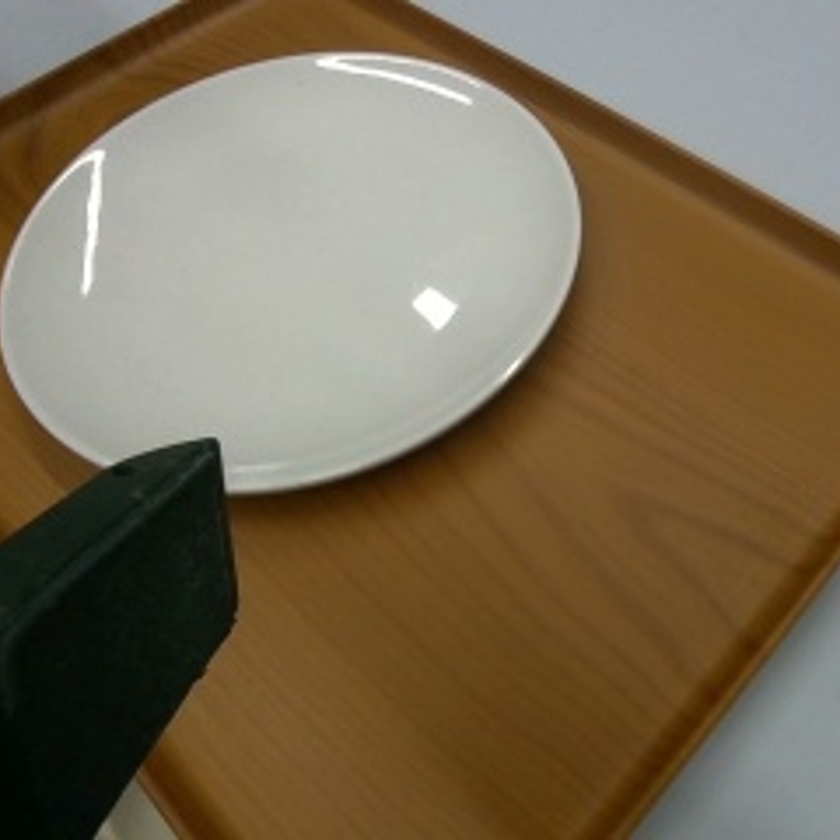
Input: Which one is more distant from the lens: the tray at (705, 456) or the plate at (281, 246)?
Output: the plate
